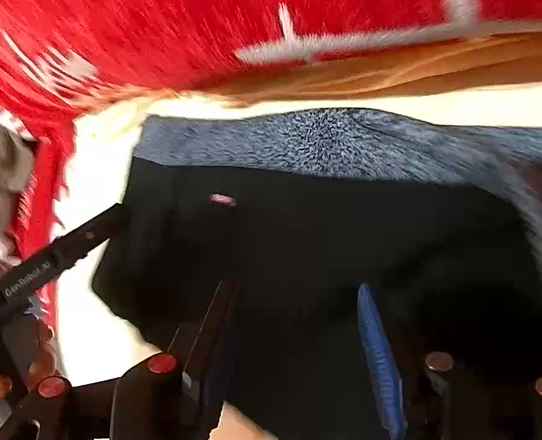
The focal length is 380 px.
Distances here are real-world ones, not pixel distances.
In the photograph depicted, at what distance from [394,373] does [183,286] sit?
202 millimetres

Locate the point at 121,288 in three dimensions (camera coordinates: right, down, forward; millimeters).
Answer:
(-131, 61, 310)

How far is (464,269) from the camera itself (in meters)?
0.131

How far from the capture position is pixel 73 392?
0.229ft

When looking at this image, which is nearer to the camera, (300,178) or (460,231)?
(460,231)

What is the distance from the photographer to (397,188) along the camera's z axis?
0.166 metres

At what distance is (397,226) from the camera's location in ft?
0.526

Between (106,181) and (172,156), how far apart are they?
177 mm

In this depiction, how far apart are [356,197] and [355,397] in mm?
96

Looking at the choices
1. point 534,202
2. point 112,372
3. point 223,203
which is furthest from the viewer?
point 112,372

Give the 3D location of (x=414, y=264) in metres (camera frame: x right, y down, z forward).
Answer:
(0.059, 0.019, 0.148)

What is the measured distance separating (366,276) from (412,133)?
0.226ft

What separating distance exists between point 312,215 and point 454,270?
83mm

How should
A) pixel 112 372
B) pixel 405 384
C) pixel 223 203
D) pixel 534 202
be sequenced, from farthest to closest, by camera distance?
pixel 112 372 → pixel 223 203 → pixel 534 202 → pixel 405 384

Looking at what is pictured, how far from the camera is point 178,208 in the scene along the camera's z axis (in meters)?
0.272

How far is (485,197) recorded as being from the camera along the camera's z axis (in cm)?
13.3

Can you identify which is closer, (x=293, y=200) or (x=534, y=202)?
(x=534, y=202)

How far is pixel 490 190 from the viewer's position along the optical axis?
0.133 m

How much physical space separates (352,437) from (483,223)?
0.115 metres

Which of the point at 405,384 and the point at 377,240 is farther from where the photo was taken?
the point at 377,240

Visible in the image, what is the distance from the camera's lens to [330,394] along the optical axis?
16.9cm

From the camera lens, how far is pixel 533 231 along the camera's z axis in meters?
0.112

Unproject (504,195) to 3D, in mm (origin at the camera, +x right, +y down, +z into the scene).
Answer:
(90, -8, 127)
